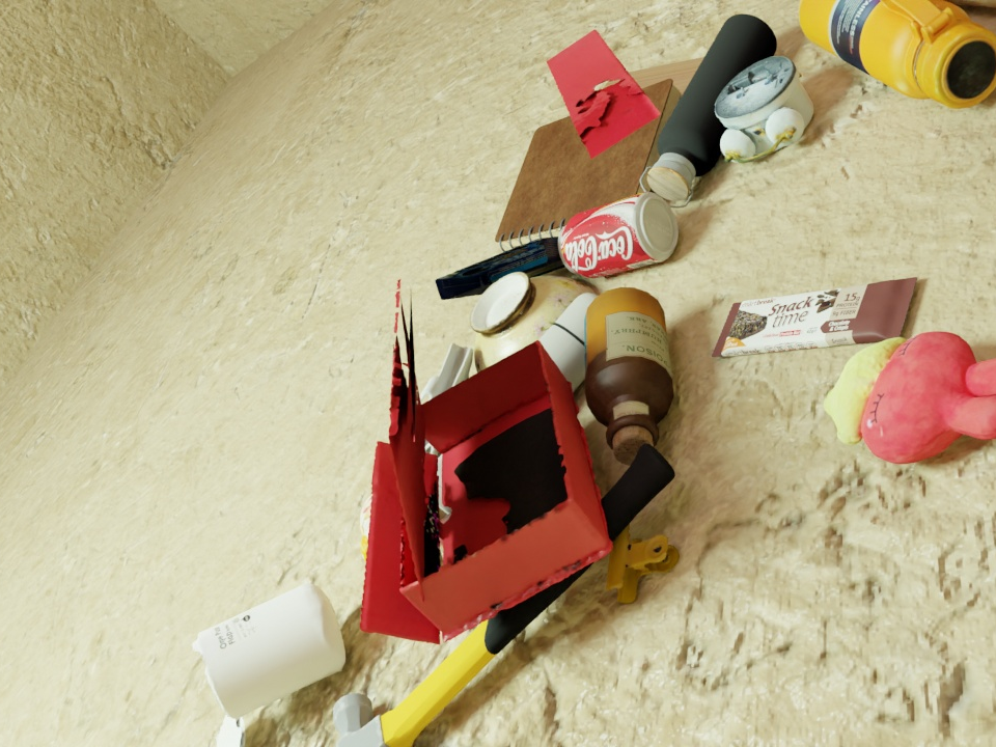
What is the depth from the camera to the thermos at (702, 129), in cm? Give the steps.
Edges: (757, 18), (662, 198)
Real size across the line of sight ~ 20.0 cm
Size in pixels = sqrt((757 - 662)**2 + (198 - 18)**2) = 204 px
Focal length ~ 950 px
Distance from the camera = focal length * real size / size in pixels = 950 * 20.0 / 204 = 93.1 cm
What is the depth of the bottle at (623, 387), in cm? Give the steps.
Edges: (611, 289), (630, 464)
Real size across the line of sight ~ 13.6 cm
Size in pixels = sqrt((630 - 611)**2 + (464 - 289)**2) = 176 px
Distance from the camera = focal length * real size / size in pixels = 950 * 13.6 / 176 = 73.4 cm
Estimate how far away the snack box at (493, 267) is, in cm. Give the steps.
Edges: (436, 288), (558, 250)
Real size across the line of sight ~ 12.9 cm
Size in pixels = sqrt((558 - 436)**2 + (288 - 250)**2) = 128 px
Distance from the camera = focal length * real size / size in pixels = 950 * 12.9 / 128 = 95.7 cm
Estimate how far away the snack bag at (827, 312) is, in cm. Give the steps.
Edges: (719, 334), (909, 307)
Real size across the line of sight ~ 14.1 cm
Size in pixels = sqrt((909 - 719)**2 + (334 - 307)**2) = 192 px
Distance from the camera = focal length * real size / size in pixels = 950 * 14.1 / 192 = 69.8 cm
